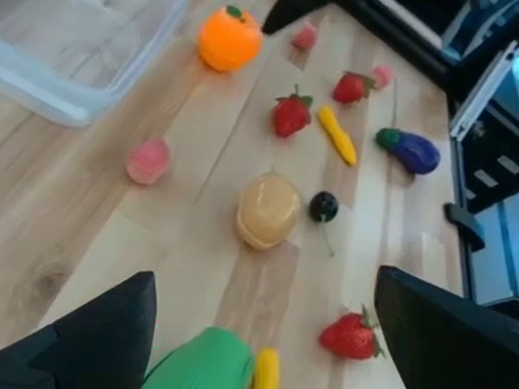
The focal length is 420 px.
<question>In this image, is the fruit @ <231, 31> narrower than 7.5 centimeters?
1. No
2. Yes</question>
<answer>2</answer>
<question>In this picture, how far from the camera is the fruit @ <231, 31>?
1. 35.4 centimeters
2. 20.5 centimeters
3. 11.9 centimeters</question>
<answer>1</answer>
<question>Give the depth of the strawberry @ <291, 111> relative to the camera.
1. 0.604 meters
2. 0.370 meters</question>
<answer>2</answer>
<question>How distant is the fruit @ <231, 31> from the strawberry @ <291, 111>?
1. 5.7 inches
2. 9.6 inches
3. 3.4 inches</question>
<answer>3</answer>
